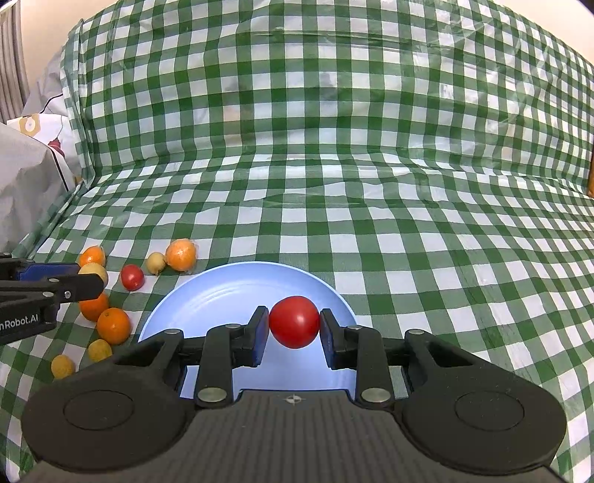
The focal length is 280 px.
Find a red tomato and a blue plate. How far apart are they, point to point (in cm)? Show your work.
Red tomato: at (293, 319), depth ≈ 13.1 cm
Blue plate: at (225, 294), depth ≈ 27.4 cm
Offset across the image ≈ 7.0 cm
Depth offset = 27.4 − 13.1 = 14.3 cm
Total distance = √(offset across the image² + depth offset²) = √(7.0² + 14.3²) = 15.9 cm
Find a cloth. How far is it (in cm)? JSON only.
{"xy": [401, 151], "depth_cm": 51.6}
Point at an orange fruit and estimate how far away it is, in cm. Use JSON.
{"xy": [114, 327], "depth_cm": 23.0}
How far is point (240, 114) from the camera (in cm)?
48.5
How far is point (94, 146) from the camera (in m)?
0.480
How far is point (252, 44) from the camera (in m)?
0.405
